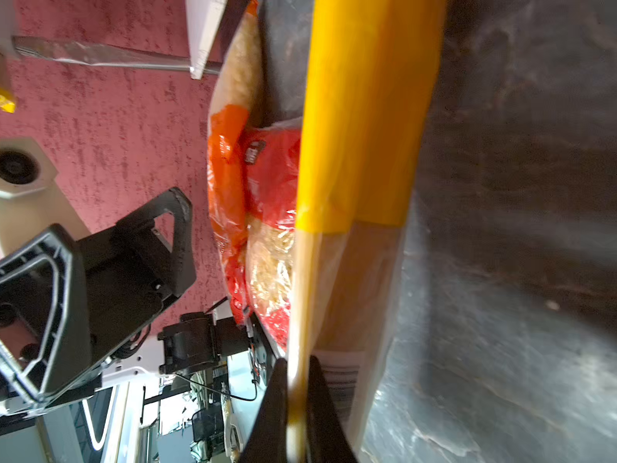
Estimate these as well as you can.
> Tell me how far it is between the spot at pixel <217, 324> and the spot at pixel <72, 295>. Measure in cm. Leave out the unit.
38.3
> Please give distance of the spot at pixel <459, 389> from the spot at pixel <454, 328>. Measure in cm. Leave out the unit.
2.7
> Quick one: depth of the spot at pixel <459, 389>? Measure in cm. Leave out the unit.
13.3
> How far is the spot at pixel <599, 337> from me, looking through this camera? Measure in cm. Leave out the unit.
8.9
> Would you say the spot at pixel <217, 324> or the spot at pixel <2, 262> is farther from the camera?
spot at pixel <217, 324>
